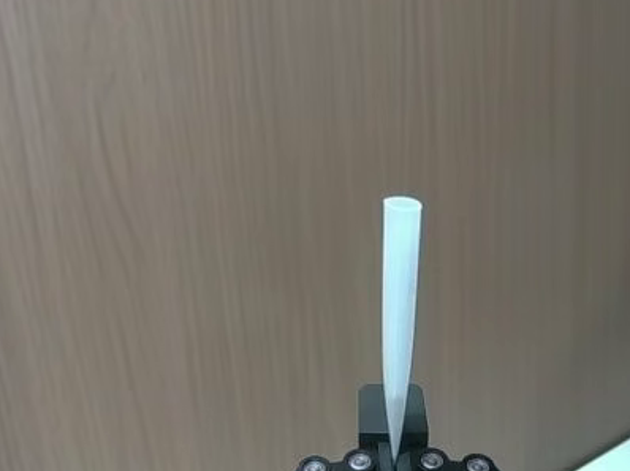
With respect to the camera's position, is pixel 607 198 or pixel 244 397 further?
pixel 607 198

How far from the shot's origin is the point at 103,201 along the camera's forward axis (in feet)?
1.069

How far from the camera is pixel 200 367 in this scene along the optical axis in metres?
0.369

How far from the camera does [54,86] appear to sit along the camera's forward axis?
306 millimetres

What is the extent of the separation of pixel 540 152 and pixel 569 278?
0.410 feet

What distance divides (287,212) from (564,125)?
0.263 m

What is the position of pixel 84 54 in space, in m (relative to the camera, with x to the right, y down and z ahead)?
(-0.109, -0.086, 0.311)

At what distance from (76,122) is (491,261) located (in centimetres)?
31.4

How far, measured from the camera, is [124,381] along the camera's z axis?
1.135 feet

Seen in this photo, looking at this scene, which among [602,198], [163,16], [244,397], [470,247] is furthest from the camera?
[602,198]

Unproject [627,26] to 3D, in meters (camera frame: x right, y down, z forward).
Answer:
(0.269, -0.181, 0.523)

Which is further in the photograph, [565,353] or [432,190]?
[565,353]

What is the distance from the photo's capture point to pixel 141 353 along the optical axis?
13.73 inches

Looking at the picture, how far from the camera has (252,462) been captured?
399mm

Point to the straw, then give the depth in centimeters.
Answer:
[401, 320], 14.7 centimeters

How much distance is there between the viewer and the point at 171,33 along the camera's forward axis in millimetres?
330

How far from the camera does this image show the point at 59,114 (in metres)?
0.309

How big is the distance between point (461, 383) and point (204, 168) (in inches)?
10.77
